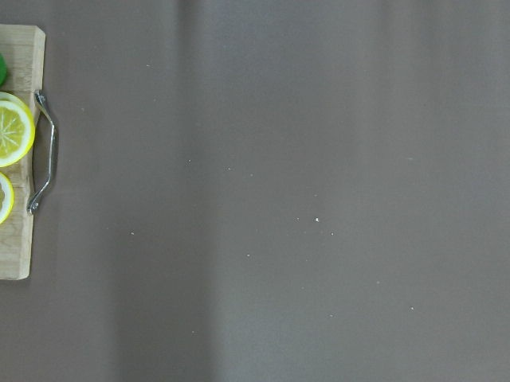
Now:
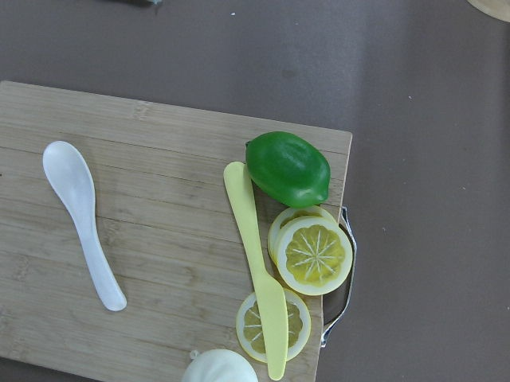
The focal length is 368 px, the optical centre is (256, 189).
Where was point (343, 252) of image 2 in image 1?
[23, 127]
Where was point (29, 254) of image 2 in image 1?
out of view
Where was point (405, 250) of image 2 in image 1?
[101, 124]
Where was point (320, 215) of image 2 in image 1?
[8, 99]
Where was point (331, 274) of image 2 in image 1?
[16, 146]
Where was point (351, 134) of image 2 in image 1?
[36, 28]
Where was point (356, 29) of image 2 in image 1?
out of view
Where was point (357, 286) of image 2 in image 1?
[63, 159]
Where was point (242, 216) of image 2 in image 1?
out of view
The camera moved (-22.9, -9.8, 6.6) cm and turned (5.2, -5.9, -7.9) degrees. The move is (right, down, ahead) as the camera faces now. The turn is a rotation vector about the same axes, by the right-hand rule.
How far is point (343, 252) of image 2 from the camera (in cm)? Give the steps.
Match in image 1: (23, 127)
Lens distortion: small
Corrected for the turn = (23, 127) rotated by (-5.2, 5.9, 7.9) degrees = (83, 137)
Disparity in x = 83 - 343 = -260 px
Pixels from centre = 83 - 256 = -173 px
Depth = (focal length * move right - pixels from centre * move ahead) / disparity = (368 * (-22.9) - (-173) * 6.6) / (-260) = (-8427.2 - (-1141.8)) / (-260) = -7285.4 / (-260) = 28.0 cm
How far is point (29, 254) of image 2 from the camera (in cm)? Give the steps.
Match in image 1: out of view, so can't triangulate
Depth by eye ≈ 31.9 cm
